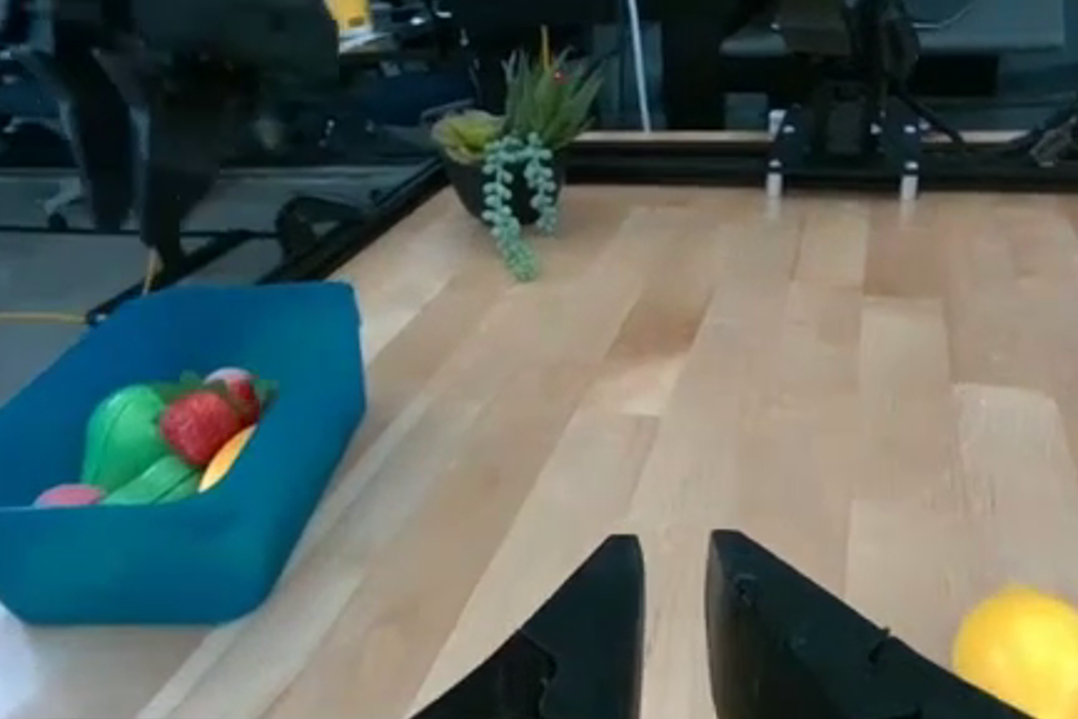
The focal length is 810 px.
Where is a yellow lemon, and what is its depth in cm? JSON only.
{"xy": [1031, 652], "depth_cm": 23.2}
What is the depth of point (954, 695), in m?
0.064
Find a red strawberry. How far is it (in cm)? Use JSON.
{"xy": [205, 418], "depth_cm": 35.7}
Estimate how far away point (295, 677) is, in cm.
29.0
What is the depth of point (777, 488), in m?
0.358
